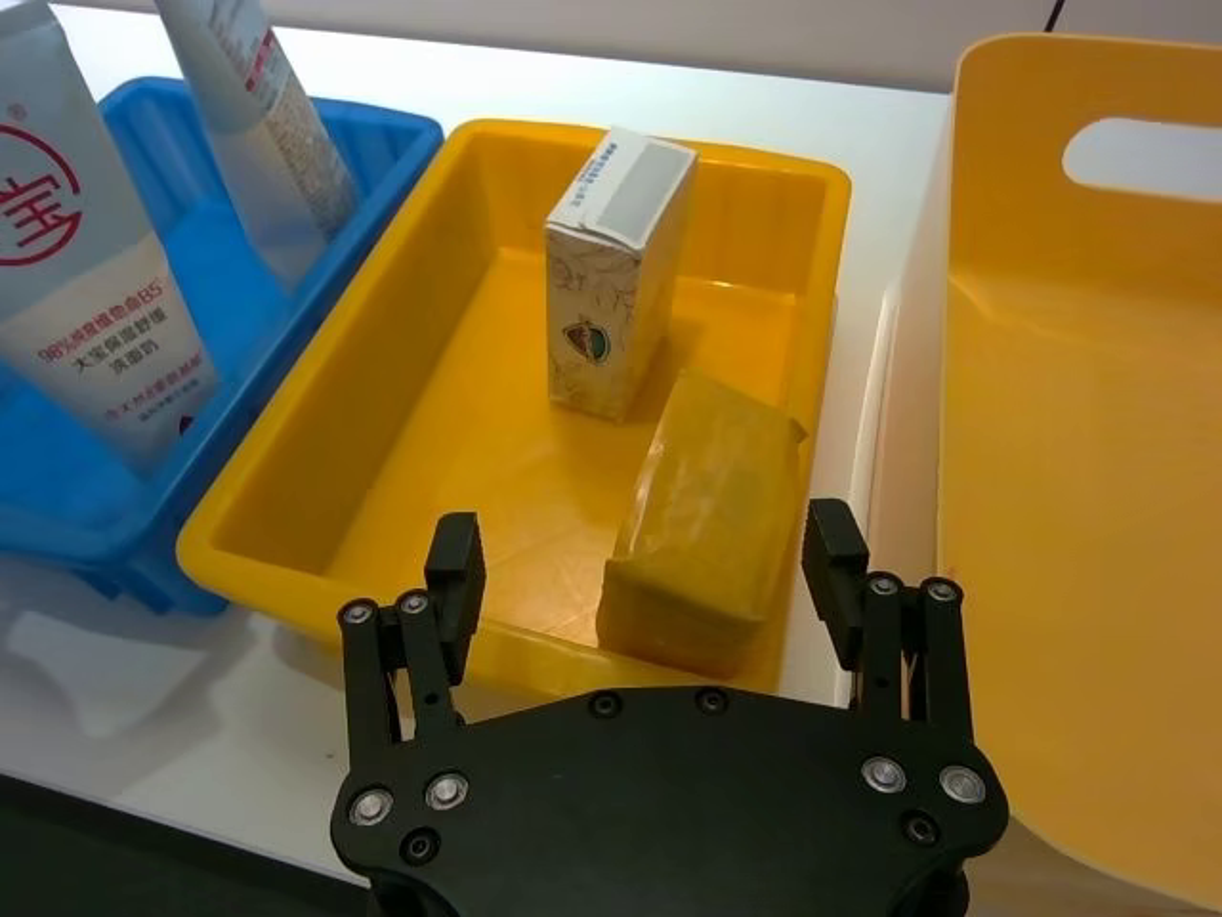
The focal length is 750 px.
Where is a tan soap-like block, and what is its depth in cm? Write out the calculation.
Location: (703, 499)
Endpoints: (665, 663), (761, 401)
Size in pixels = √((761 − 665)² + (663 − 401)²) = 279 px
True size ≈ 7.3 cm
Distance from the camera = focal length × true size / size in pixels = 750 × 7.3 / 279 = 19.6 cm
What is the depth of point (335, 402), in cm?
27.3
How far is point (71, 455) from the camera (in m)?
0.329
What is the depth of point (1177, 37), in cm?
40.2
